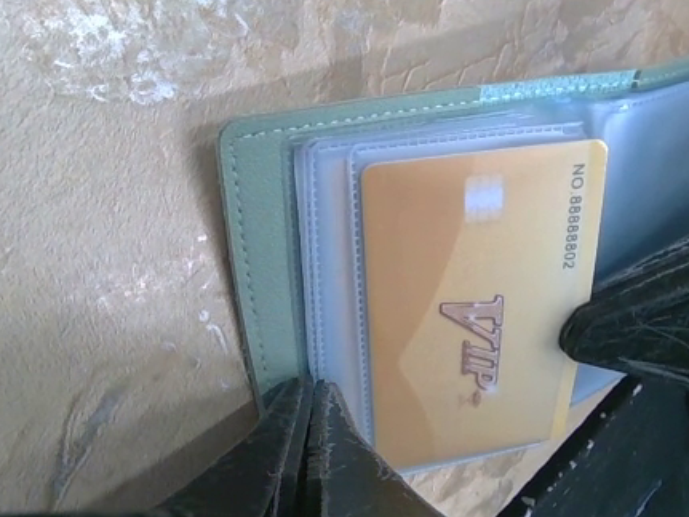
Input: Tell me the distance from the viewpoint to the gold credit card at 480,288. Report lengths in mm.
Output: 143 millimetres
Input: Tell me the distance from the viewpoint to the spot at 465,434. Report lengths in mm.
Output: 161 millimetres
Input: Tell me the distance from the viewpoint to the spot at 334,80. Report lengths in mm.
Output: 147 millimetres
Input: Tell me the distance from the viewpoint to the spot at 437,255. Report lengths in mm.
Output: 138 millimetres
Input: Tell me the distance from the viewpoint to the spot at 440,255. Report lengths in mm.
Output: 138 millimetres
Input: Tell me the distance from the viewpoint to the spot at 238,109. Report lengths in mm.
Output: 132 millimetres
